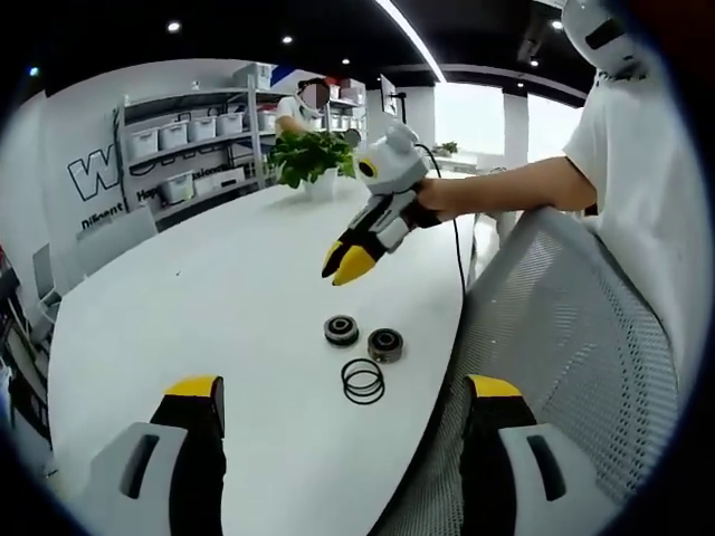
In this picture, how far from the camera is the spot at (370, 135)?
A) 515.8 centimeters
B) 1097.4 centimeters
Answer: A
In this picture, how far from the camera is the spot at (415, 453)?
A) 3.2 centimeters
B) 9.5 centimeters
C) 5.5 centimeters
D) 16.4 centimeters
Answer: D
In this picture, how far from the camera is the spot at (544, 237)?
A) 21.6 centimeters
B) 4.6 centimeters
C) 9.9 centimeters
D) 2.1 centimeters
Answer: A
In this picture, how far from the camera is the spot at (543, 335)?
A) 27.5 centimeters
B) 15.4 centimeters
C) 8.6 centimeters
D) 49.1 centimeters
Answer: B
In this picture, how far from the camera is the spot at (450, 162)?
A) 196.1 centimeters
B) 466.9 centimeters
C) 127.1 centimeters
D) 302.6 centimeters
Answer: D
